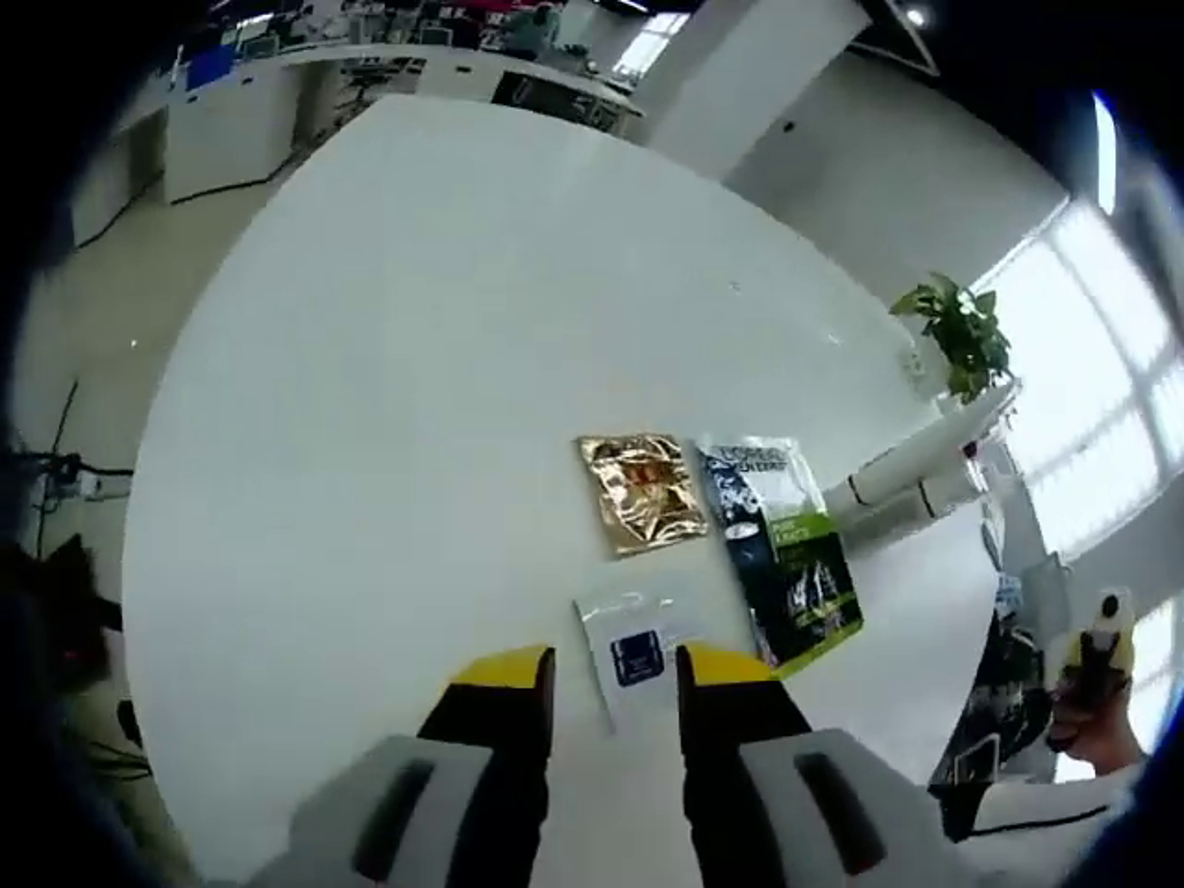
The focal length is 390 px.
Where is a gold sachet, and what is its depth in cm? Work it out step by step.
Position in the image: (641, 491)
Endpoints: (626, 434), (660, 546)
Apparent span = √((660 - 626)² + (546 - 434)²) = 117 px
Real span ≈ 6.4 cm
Depth = focal length · real span / apparent span = 390 · 6.4 / 117 = 21.3 cm
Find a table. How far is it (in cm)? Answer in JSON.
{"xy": [370, 407], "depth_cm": 15.6}
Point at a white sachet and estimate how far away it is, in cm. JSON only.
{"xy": [629, 652], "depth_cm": 15.9}
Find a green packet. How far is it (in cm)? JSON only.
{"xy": [785, 548], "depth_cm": 22.5}
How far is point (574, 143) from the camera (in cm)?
47.5
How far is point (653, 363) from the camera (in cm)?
26.0
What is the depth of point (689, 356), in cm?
28.4
